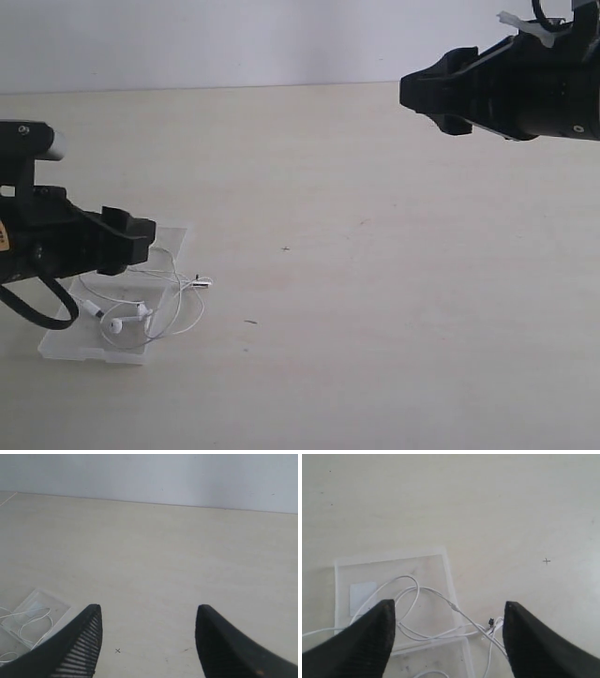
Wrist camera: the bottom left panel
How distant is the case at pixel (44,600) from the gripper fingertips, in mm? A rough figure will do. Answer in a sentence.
The fingertips are 432 mm from the case at pixel (44,600).
